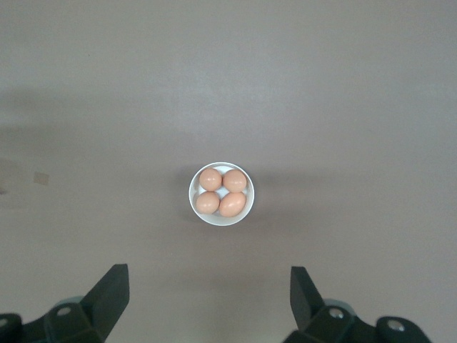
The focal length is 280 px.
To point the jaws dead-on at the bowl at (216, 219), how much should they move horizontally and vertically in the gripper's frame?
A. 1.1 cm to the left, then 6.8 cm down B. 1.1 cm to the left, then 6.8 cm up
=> A
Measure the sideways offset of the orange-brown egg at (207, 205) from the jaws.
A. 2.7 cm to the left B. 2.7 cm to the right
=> A
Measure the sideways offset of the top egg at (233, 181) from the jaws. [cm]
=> 2.0 cm to the right
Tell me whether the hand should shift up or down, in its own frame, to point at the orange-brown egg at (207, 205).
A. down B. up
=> A
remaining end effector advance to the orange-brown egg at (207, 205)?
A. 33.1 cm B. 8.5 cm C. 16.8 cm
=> A
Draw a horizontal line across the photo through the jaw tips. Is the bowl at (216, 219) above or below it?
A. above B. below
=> A
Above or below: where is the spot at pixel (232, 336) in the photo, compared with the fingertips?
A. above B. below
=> B
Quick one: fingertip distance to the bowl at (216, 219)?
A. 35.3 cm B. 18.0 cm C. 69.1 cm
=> A
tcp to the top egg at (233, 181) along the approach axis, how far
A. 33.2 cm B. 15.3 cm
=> A
